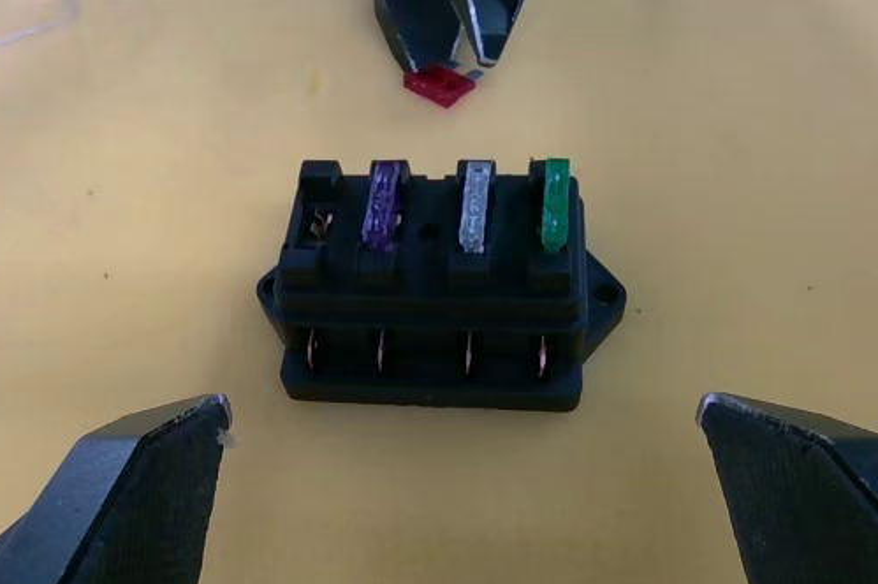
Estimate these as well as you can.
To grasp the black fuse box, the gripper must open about 2 in.
